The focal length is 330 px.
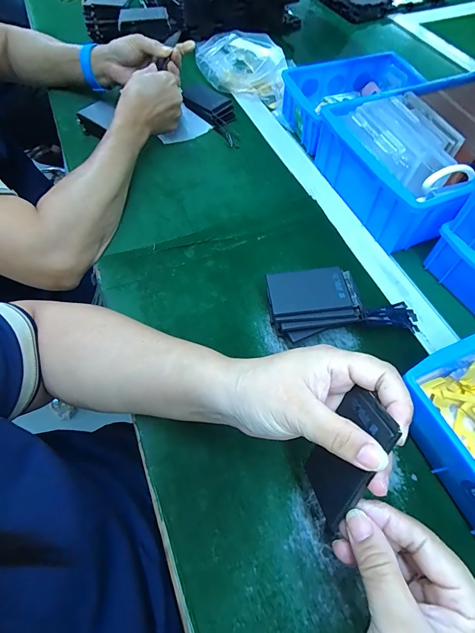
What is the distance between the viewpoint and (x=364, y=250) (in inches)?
16.40

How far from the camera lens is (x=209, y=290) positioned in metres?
0.383

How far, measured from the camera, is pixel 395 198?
1.206 ft

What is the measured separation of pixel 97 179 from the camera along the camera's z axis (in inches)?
14.94

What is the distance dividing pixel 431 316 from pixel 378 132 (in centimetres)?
24.2

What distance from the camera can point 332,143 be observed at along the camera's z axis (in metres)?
0.450

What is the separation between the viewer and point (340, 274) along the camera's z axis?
0.337 meters

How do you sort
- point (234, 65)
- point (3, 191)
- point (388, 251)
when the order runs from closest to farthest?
point (3, 191)
point (388, 251)
point (234, 65)

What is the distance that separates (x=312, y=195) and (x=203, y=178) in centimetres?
15.7

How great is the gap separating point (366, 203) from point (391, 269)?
8.8 cm

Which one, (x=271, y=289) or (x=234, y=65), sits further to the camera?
(x=234, y=65)

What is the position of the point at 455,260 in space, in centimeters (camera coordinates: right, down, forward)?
(23.7, -6.1, 36.3)

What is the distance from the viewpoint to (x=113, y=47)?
49.8 centimetres

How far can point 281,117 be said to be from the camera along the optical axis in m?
0.561

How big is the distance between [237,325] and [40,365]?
0.611 ft

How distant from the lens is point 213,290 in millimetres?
382

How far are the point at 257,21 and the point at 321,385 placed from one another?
33.58 inches

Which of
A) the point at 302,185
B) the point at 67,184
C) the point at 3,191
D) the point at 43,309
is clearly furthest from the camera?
the point at 302,185

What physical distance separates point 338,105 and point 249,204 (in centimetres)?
17.1

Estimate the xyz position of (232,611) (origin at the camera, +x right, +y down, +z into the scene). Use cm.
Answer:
(-0.4, 21.3, 24.2)

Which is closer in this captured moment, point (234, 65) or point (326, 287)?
point (326, 287)

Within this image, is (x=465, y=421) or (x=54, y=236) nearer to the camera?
(x=465, y=421)

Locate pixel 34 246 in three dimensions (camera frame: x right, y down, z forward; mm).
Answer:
(-207, -71, 340)
